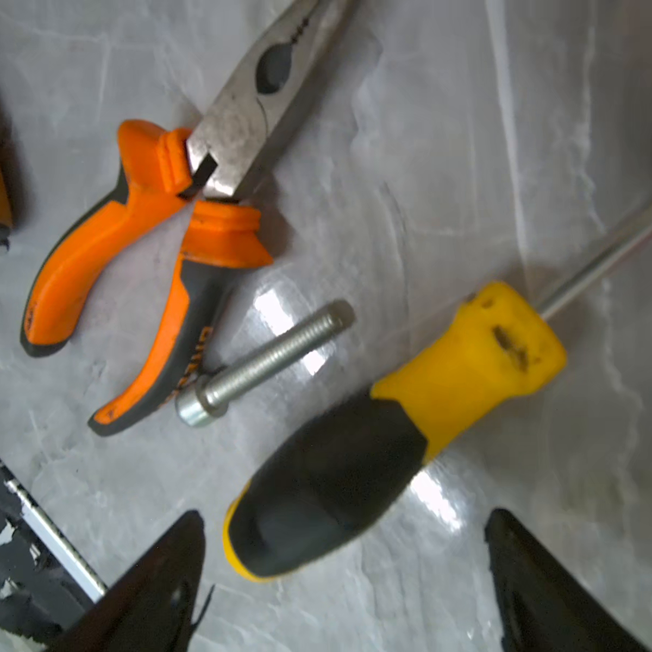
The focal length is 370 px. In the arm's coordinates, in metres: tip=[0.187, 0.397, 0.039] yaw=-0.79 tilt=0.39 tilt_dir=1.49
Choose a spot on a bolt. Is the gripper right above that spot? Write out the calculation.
Bolt: pixel (263, 361)
Where the gripper would land: (339, 533)
Offset right in the picture: about -0.031 m
Offset up in the picture: about 0.035 m
Picture right, in the arm's axes = (cos(yaw), sin(yaw)) = (cos(-0.79), sin(-0.79)) = (0.704, -0.710)
Picture up, in the arm's axes = (-sin(yaw), cos(yaw)) = (0.710, 0.704)
Move = offset right * picture right + offset up * picture up = -0.031 * (0.704, -0.710) + 0.035 * (0.710, 0.704) = (0.003, 0.047) m
New position = tip + move = (0.187, 0.397) + (0.003, 0.047) = (0.190, 0.444) m
Distance to move = sqrt(0.003^2 + 0.047^2) = 0.047 m
Lined up (within 0.02 m)? 0.047 >= 0.02, so no
